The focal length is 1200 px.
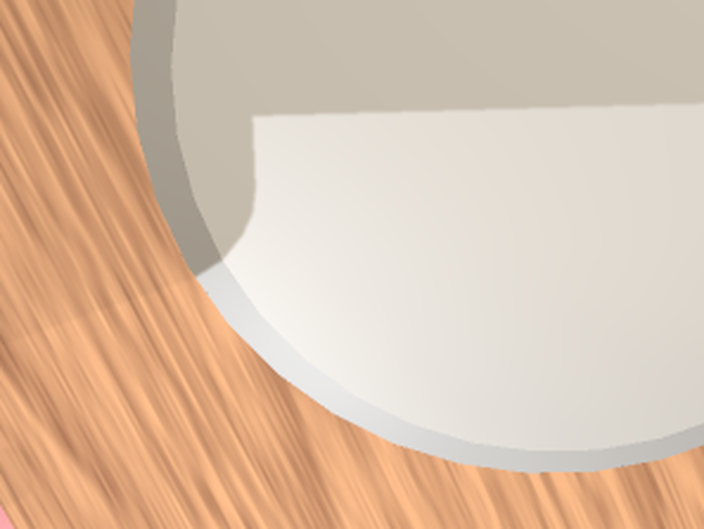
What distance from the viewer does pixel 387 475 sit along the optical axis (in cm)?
23.3

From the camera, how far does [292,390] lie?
229 millimetres

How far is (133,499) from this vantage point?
0.238 meters

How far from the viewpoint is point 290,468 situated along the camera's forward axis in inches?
9.21

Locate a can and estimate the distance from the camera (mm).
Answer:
[562,53], 86 mm

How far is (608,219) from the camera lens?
8.9 centimetres

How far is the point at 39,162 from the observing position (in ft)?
0.719

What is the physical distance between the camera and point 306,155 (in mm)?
90

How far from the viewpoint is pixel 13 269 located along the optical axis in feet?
0.741
